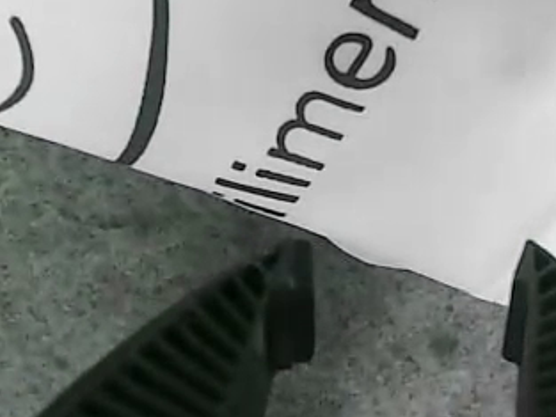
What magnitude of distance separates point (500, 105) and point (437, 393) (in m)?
0.128

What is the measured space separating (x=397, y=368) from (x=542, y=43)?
13.5 centimetres

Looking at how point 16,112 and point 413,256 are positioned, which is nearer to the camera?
point 16,112

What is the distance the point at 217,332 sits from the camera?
11.0 centimetres

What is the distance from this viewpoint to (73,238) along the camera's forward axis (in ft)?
0.789

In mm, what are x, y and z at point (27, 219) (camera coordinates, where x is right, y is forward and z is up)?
(-70, 239, -2)

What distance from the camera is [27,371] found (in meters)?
0.261

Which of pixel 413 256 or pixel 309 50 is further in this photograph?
pixel 413 256

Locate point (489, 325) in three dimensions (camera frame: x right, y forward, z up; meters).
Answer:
(0.063, 0.239, -0.035)

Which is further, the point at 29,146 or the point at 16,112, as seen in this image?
the point at 29,146

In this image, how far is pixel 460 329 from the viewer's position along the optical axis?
24.1 centimetres

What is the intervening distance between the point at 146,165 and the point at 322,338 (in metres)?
0.102

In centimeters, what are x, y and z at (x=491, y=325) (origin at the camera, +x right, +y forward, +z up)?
(6.4, 23.9, -3.5)

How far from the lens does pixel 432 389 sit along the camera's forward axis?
0.823 ft

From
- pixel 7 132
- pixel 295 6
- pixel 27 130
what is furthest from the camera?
pixel 7 132

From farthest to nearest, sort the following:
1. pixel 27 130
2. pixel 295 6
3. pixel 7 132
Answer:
pixel 7 132
pixel 27 130
pixel 295 6

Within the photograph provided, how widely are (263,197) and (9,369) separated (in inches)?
5.02

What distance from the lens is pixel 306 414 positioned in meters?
0.257

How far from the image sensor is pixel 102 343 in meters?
0.254

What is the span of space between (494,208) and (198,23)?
0.071m

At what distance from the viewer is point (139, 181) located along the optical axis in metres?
0.231

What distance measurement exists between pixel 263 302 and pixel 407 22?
58 millimetres

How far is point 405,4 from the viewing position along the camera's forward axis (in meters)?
0.139
